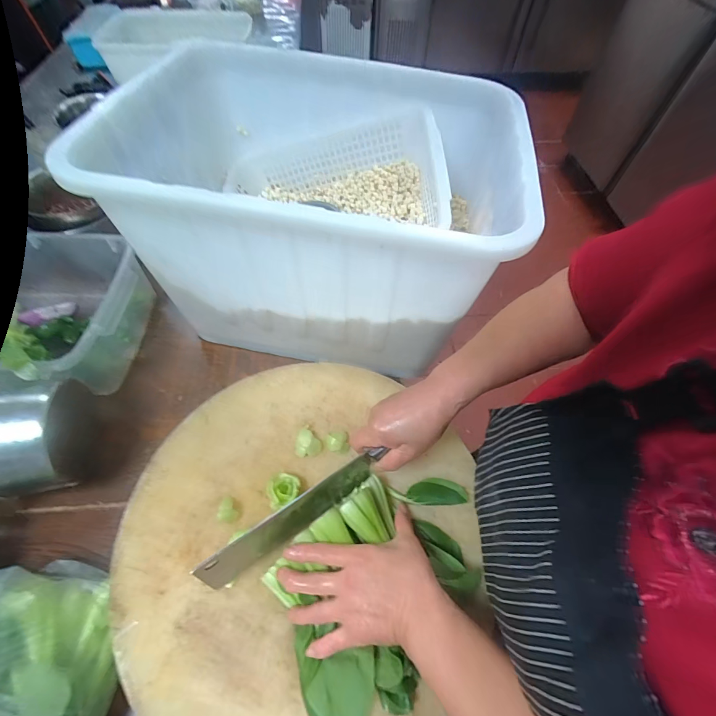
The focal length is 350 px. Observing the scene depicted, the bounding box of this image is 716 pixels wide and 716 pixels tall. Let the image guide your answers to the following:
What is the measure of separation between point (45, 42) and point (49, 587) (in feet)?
6.090

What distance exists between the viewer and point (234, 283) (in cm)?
44.6

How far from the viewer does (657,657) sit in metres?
0.145

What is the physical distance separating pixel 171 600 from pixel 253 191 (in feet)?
2.009

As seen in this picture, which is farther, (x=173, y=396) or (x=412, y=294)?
(x=173, y=396)

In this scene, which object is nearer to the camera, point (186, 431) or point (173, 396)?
point (186, 431)

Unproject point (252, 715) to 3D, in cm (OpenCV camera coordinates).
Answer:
(-9.2, 31.2, 30.1)

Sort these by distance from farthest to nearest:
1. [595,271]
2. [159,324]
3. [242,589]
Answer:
[159,324], [242,589], [595,271]

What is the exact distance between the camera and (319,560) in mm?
326

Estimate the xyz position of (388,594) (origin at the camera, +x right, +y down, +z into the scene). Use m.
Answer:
(0.026, 0.204, 0.299)

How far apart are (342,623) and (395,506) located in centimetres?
12.5

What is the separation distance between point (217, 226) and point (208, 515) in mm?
315

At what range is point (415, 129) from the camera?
1.715 feet

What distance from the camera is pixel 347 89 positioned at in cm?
53.0

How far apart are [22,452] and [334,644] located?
1.326ft

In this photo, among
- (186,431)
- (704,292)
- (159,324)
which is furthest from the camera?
(159,324)

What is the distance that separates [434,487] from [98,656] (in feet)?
1.299

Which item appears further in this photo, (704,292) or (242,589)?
(242,589)

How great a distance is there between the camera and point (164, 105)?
1.608 feet

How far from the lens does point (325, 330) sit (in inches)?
19.64

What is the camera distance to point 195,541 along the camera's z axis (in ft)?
1.225

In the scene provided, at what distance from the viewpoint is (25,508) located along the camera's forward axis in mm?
466

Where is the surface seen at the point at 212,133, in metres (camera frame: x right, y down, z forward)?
(-0.243, -0.374, 0.576)
